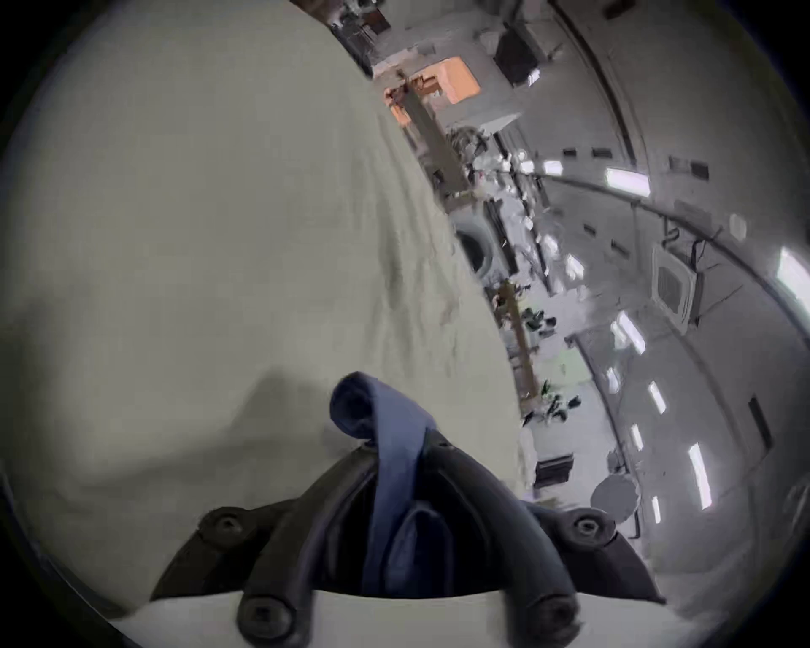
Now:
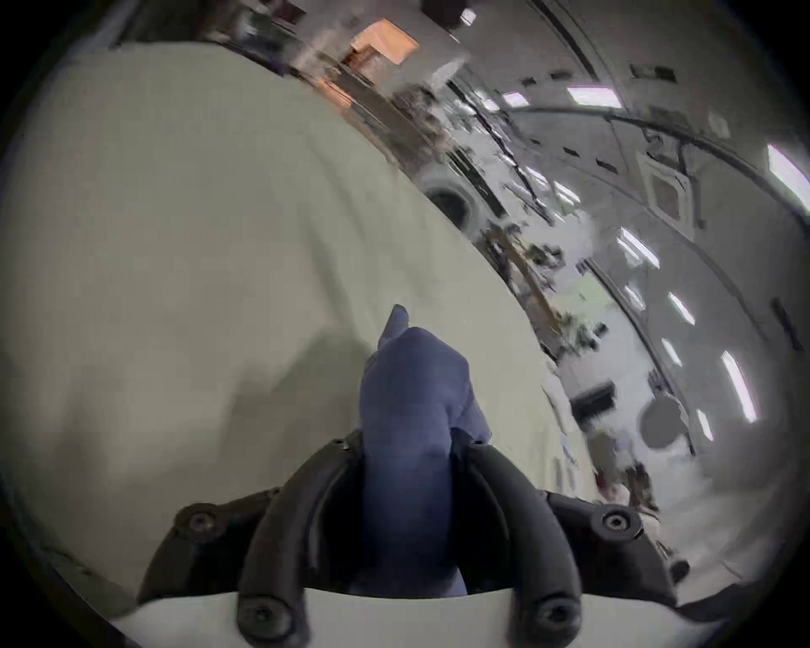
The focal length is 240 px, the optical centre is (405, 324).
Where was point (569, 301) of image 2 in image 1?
[550, 370]
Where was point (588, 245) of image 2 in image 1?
[581, 321]
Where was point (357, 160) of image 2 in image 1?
[412, 174]
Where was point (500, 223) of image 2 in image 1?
[510, 279]
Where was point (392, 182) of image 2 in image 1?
[434, 206]
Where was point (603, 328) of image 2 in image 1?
[575, 402]
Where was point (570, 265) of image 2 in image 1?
[559, 336]
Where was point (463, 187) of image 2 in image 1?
[487, 237]
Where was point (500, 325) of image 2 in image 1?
[494, 369]
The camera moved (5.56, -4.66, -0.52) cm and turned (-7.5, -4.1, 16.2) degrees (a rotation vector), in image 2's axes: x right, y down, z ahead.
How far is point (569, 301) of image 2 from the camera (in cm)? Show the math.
In image 1: (550, 370)
Lens distortion: too large to triangulate
Depth: about 486.8 cm
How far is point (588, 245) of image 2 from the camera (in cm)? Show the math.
In image 1: (581, 321)
Lens distortion: too large to triangulate
Depth: about 563.6 cm
